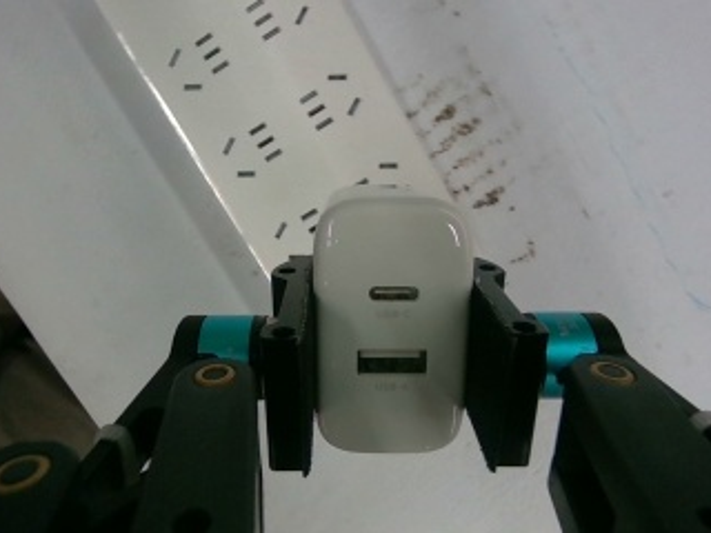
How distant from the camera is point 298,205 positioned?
20.6cm

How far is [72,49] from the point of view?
221 mm

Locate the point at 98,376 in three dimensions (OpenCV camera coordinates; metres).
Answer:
(-0.136, 0.058, 0.248)

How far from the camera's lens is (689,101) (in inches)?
8.99

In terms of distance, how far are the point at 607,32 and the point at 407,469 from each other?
23.4cm

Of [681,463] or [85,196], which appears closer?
[681,463]

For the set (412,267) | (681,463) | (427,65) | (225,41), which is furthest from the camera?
(427,65)

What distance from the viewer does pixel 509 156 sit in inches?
9.12

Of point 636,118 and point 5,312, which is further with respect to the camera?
point 5,312

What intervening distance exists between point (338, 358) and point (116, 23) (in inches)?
7.05

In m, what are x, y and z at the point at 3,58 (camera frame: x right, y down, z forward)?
(-0.169, -0.100, 0.221)

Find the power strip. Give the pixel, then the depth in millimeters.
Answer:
(263, 112), 200 millimeters

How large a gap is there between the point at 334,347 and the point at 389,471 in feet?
0.612

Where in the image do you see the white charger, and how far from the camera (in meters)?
(394, 323), 0.096 meters

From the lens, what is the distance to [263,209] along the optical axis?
20.6 centimetres

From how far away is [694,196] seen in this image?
0.236 metres

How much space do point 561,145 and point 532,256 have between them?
54 mm

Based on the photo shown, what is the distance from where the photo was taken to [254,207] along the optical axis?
0.677ft

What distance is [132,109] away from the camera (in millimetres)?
226
